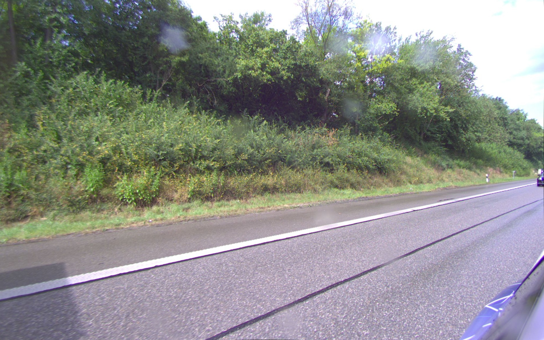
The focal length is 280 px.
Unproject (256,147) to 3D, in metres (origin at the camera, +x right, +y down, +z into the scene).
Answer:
(-0.62, -0.98, 14.74)

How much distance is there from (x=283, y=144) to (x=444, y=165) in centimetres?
2514

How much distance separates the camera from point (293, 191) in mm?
15115

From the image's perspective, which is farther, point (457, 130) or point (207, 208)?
point (457, 130)

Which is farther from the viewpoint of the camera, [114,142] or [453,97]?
[453,97]

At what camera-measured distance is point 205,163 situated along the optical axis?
40.2 feet

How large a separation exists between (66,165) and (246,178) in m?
6.96

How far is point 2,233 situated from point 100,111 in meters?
7.88

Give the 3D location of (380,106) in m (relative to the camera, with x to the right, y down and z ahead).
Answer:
(11.07, -5.67, 27.70)

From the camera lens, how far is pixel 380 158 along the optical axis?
21683 mm

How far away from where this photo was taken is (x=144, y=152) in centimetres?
1089

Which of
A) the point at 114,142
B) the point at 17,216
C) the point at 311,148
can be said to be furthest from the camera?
the point at 311,148

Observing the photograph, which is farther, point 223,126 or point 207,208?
point 223,126

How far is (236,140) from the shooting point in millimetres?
13911

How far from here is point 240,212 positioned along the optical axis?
950 cm

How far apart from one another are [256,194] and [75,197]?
7.12 meters

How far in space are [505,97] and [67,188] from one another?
3361 inches

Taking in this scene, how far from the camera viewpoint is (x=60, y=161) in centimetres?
968

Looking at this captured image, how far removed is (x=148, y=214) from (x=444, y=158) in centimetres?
3676

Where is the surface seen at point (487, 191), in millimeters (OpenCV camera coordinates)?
(14172, 1538, 18183)

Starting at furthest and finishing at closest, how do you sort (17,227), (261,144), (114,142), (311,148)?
(311,148) > (261,144) > (114,142) > (17,227)

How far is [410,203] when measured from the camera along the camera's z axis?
11918 mm

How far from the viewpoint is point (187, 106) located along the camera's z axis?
56.9 feet
